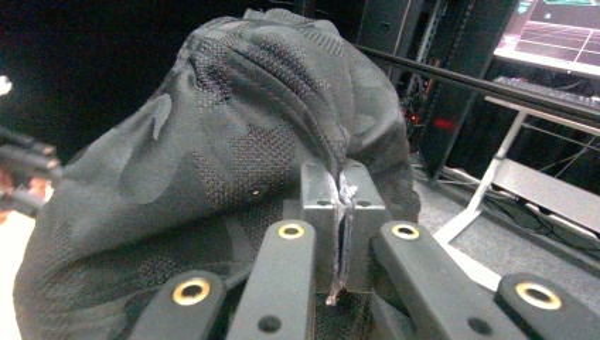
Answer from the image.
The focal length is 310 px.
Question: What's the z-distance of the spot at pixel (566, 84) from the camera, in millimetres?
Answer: 1341

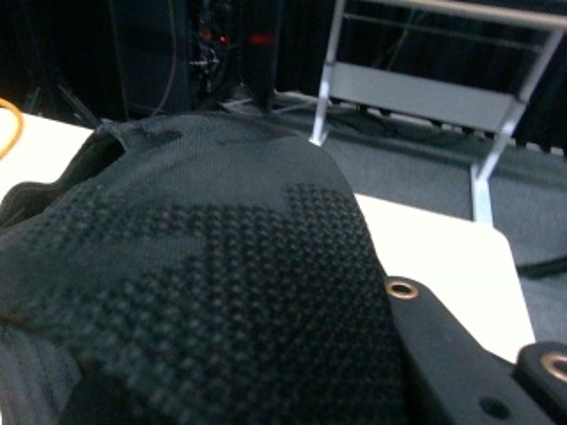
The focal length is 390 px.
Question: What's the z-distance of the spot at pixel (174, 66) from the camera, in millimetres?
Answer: 1506

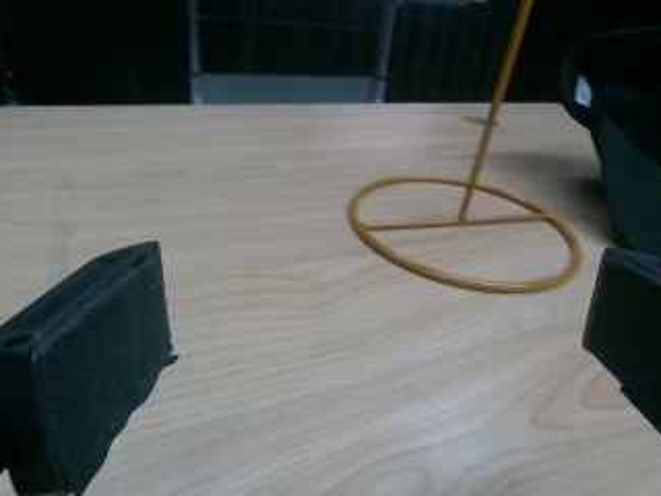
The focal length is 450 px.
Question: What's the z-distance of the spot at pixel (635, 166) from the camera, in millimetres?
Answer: 334

